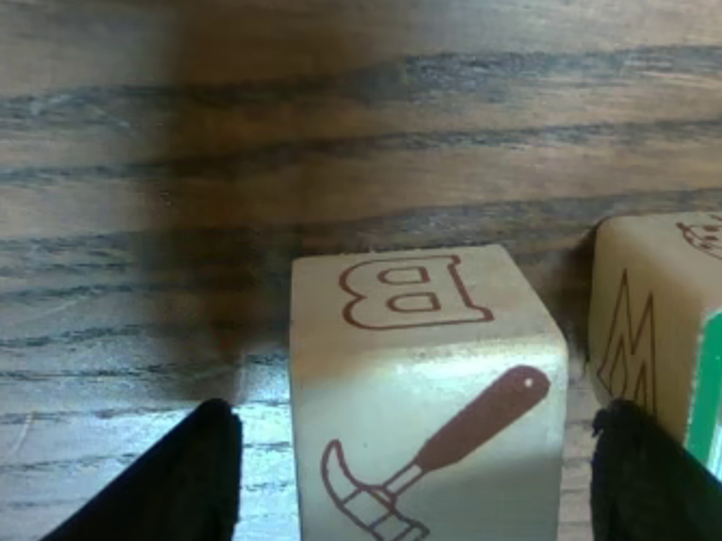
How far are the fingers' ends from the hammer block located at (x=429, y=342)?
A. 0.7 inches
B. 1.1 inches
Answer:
B
